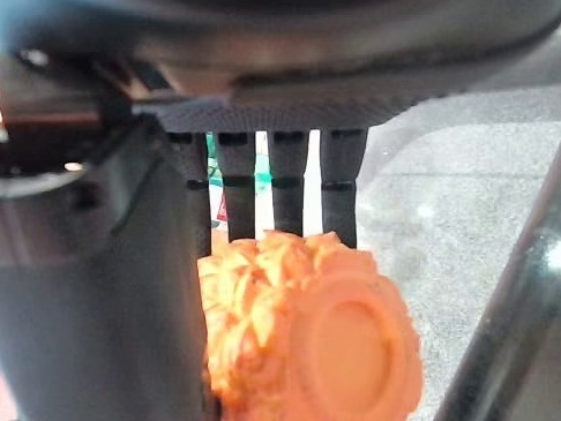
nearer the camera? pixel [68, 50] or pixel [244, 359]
Pixel [68, 50].

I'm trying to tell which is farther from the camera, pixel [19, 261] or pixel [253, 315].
Pixel [253, 315].

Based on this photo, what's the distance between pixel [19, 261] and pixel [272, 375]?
6.1 cm.

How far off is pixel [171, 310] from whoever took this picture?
6.2 cm.

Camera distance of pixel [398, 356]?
10.3 cm.

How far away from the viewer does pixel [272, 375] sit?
8.4 cm.

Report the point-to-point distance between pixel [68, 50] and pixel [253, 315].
6.9 cm.

